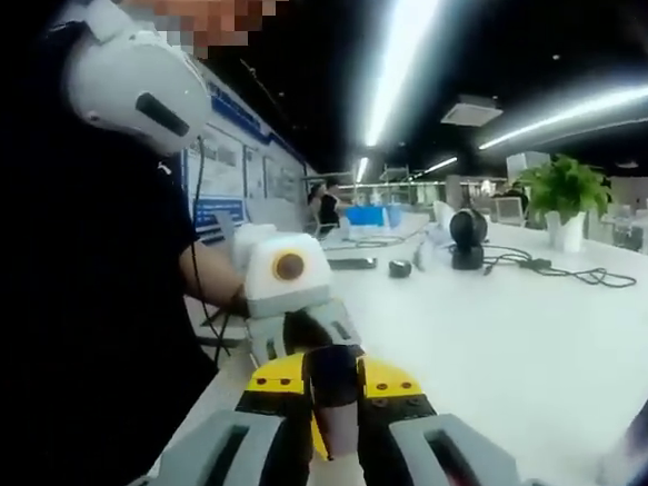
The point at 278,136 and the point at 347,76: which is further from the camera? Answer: Given the point at 278,136 and the point at 347,76, the farther one from the lens is the point at 278,136.
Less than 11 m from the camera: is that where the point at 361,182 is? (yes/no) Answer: yes
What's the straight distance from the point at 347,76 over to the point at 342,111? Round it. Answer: As the crow flies, the point at 347,76 to the point at 342,111 is 1.1 m.
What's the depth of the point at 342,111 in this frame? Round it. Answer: Along the camera's viewing axis, the point at 342,111 is 3.5 m out.
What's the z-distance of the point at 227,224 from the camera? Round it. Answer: The range from the camera to the point at 227,224 is 2.1 m.
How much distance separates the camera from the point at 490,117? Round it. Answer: The camera sees the point at 490,117 at a depth of 2.7 m.
